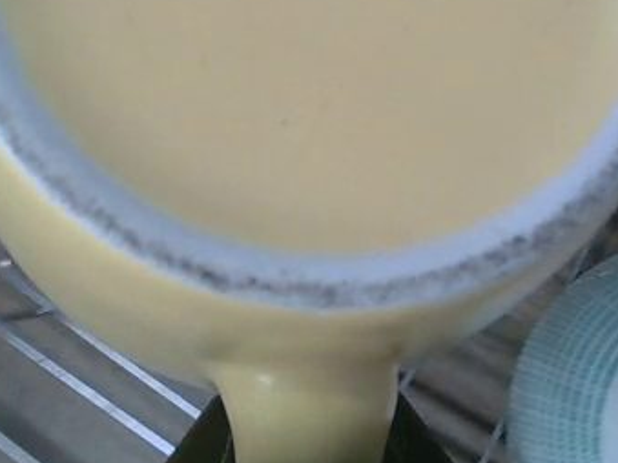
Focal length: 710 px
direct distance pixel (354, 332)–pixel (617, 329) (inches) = 5.2
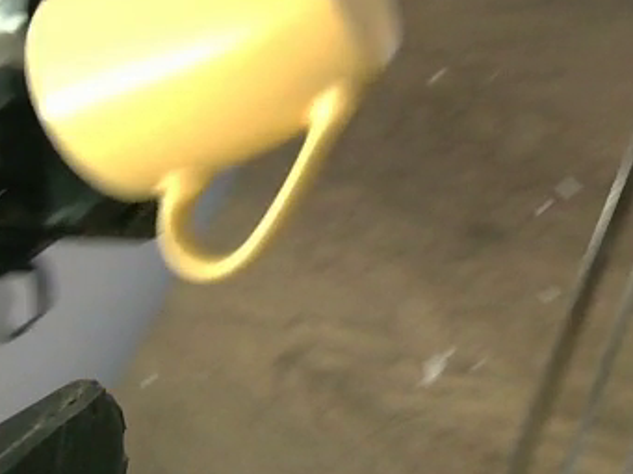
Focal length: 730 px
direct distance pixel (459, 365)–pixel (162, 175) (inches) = 10.1
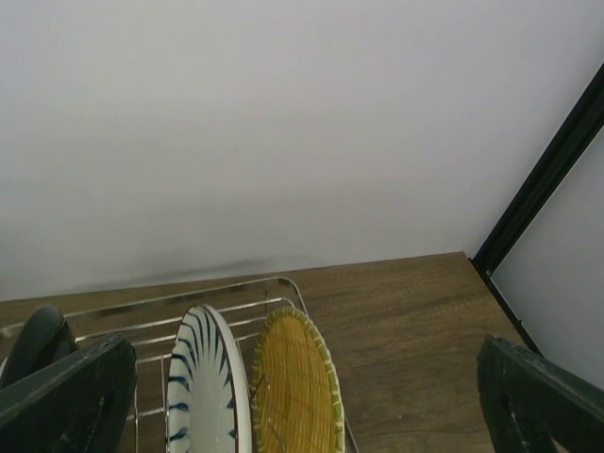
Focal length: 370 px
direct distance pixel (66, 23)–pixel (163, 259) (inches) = 11.7
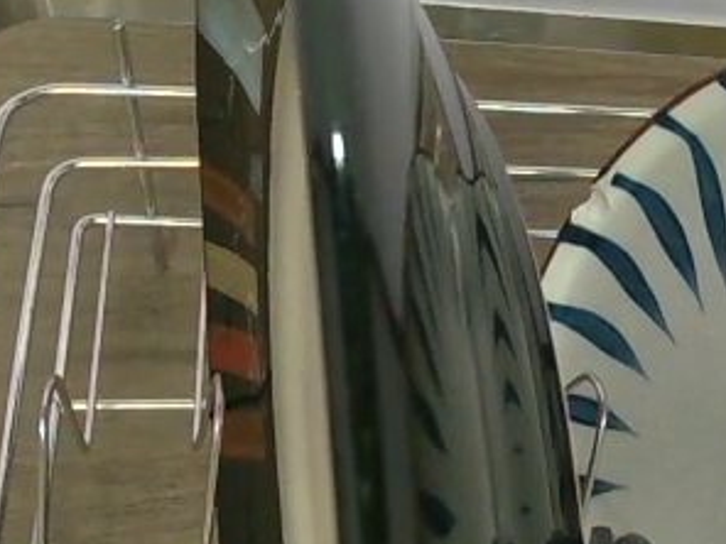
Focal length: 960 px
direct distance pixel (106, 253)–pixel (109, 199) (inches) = 0.9
